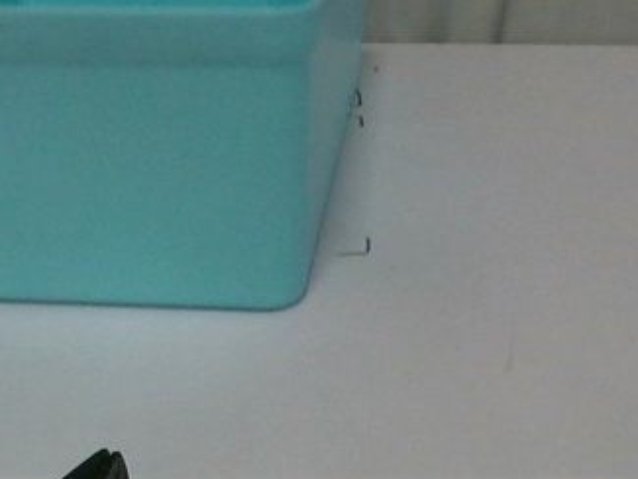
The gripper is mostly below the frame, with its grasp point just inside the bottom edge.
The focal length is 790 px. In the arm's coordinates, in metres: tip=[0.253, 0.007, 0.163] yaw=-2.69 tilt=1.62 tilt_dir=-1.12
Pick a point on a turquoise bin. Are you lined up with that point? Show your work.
Turquoise bin: pixel (79, 105)
Spot straight below the gripper: below the picture
Offset right in the picture ~ -0.105 m
Offset up in the picture ~ 0.184 m
Picture right, in the arm's axes = (cos(yaw), sin(yaw)) = (cos(-2.69), sin(-2.69)) = (-0.900, -0.436)
Picture up, in the arm's axes = (-sin(yaw), cos(yaw)) = (0.436, -0.900)
Move = offset right * picture right + offset up * picture up = -0.105 * (-0.900, -0.436) + 0.184 * (0.436, -0.900) = (0.175, -0.120) m
New position = tip + move = (0.253, 0.007) + (0.175, -0.120) = (0.428, -0.113) m
Distance to move = sqrt(0.175**2 + (-0.120)**2) = 0.212 m
Lined up (within 0.02 m)? 0.212 >= 0.02, so no
